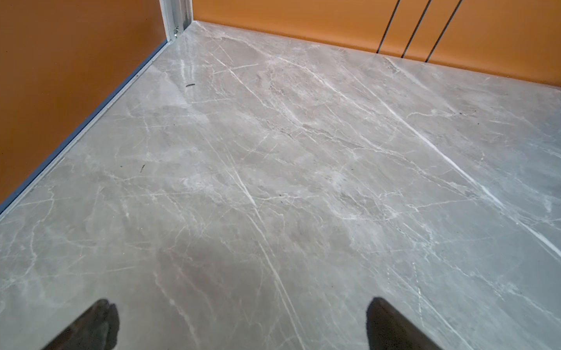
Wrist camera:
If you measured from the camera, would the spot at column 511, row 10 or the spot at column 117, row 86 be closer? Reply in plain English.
Between the spot at column 511, row 10 and the spot at column 117, row 86, the one more in the foreground is the spot at column 117, row 86.
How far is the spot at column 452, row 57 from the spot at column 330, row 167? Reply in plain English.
The real-world distance between the spot at column 452, row 57 and the spot at column 330, row 167 is approximately 31.6 centimeters.
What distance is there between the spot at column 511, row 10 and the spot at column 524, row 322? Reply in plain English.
The spot at column 511, row 10 and the spot at column 524, row 322 sit about 36.8 centimeters from each other.
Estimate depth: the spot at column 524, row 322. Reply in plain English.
The spot at column 524, row 322 sits 20.3 centimeters from the camera.
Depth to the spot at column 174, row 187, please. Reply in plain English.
The estimated depth of the spot at column 174, row 187 from the camera is 22.0 centimeters.
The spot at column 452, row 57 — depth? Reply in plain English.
The z-distance from the camera to the spot at column 452, row 57 is 43.4 centimeters.
